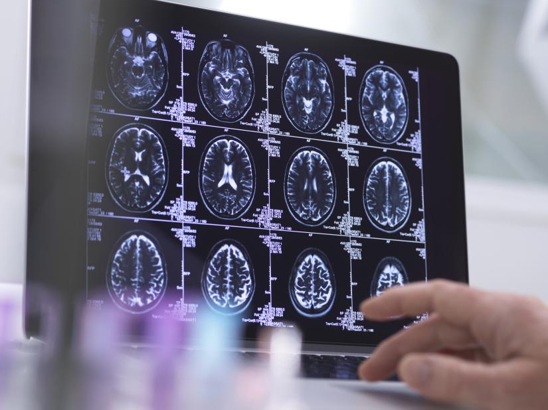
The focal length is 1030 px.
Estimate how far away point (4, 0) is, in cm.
104.4
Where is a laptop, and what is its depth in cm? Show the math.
Location: (234, 171)
Endpoints: (31, 128), (463, 217)
Span in the image = √((463 - 31)² + (217 - 128)²) = 441 px
Actual span ≈ 33.5 cm
Distance = focal length × actual span / span in the image = 1030 × 33.5 / 441 = 78.2 cm
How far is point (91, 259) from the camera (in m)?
0.722
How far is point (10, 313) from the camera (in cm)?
73.3
